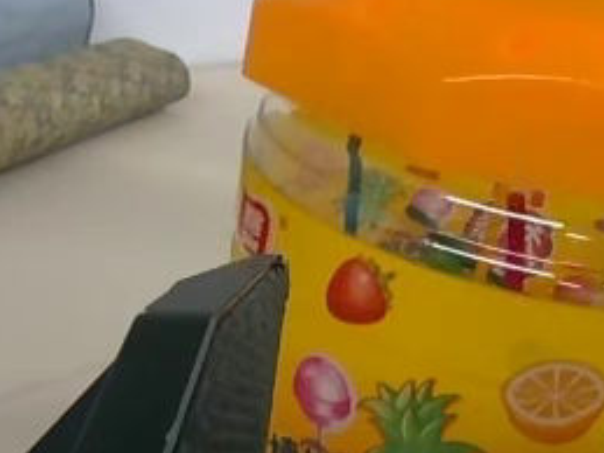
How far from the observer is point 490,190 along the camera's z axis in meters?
0.151

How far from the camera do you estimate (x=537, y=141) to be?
13.7 centimetres

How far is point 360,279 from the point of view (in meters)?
0.161

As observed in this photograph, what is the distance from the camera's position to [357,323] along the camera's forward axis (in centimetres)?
16.3

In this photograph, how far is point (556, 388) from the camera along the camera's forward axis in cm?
15.1

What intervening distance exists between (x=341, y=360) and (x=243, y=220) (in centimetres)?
3.7

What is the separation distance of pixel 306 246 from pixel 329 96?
2.7cm

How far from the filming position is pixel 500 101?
5.43 inches

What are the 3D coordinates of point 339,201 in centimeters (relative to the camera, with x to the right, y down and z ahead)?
(0.7, -0.4, 16.6)

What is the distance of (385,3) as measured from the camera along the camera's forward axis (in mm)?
156

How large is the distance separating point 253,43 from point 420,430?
0.265ft

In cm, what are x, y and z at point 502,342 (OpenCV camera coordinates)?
(3.4, 1.9, 15.1)

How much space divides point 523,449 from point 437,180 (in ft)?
0.162

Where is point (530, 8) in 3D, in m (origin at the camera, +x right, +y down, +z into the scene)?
(0.037, -0.035, 0.144)

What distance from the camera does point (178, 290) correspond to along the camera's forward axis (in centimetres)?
8.8

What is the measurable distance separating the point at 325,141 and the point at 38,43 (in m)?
0.523

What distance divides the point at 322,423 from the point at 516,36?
80mm

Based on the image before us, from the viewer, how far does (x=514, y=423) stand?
0.155 m
